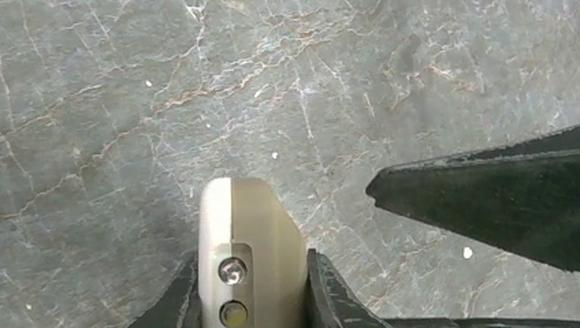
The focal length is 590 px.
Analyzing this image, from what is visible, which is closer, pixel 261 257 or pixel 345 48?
pixel 261 257

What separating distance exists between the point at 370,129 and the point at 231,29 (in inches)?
3.39

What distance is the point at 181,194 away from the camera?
0.743 ft

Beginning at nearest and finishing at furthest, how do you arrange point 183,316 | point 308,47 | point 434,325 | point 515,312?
point 183,316 < point 434,325 < point 308,47 < point 515,312

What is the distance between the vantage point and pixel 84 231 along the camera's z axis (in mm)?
202

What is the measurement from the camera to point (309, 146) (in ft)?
0.883

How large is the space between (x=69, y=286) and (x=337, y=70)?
0.158 meters

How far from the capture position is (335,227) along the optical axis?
0.271m

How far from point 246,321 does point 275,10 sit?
190mm

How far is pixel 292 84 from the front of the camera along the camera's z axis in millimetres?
268

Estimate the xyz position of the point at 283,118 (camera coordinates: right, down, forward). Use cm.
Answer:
(-0.3, -2.0, 26.2)

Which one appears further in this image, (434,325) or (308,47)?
(308,47)

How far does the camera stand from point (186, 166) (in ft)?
0.754

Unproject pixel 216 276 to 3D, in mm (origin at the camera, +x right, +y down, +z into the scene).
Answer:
(-13, 21, 106)

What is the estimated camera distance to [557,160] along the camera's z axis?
151mm

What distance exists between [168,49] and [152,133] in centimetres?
3.5

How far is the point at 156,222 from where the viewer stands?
219 mm

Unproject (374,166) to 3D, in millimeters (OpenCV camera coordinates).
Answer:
(41, 1, 292)

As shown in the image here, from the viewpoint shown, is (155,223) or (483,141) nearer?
(155,223)

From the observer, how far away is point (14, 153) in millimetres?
192

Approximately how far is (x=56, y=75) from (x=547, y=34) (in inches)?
13.12

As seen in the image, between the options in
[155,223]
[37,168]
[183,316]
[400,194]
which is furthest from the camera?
[155,223]
